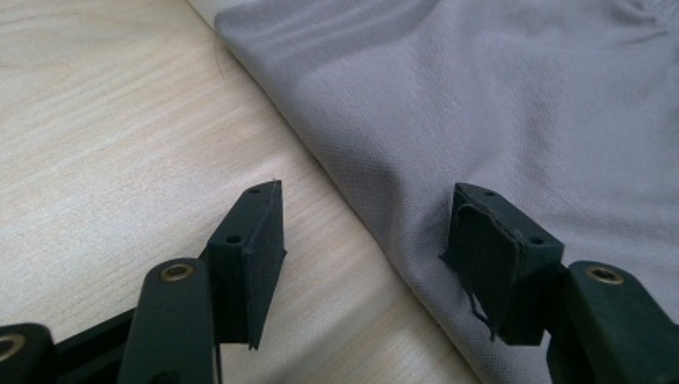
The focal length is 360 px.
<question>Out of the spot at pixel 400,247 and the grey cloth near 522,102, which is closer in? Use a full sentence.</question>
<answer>In the depth comparison of the spot at pixel 400,247 and the grey cloth near 522,102, the closer one is the spot at pixel 400,247.</answer>
